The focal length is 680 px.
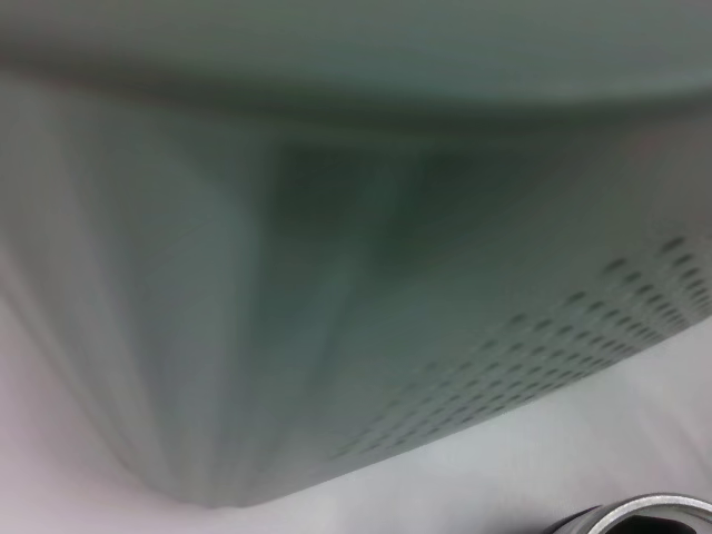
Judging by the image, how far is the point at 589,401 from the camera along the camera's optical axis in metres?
0.23

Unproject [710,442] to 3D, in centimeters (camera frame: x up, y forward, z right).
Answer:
(-5.9, 23.7, 12.5)

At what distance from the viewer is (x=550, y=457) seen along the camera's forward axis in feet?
0.73

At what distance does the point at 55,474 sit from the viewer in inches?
7.40

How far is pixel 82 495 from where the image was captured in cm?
18.7

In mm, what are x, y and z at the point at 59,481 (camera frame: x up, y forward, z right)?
(-58, 188, -79)

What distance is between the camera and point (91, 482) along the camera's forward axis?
7.44 inches

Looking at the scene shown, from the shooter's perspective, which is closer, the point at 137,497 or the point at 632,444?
the point at 137,497

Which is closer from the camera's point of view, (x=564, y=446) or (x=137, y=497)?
(x=137, y=497)

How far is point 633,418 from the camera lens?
235 mm

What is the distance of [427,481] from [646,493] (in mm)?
74

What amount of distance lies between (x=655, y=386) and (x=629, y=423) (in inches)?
0.76

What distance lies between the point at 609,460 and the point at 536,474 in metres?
0.03

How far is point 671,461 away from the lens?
0.23m

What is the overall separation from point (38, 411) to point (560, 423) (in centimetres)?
16.2

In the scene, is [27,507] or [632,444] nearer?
[27,507]

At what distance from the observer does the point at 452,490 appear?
0.21 meters

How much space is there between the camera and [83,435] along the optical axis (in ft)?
0.64

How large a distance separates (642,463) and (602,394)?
2.5 centimetres

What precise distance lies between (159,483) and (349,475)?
55 millimetres

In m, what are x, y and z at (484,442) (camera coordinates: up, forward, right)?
(-0.055, 0.219, 0.044)
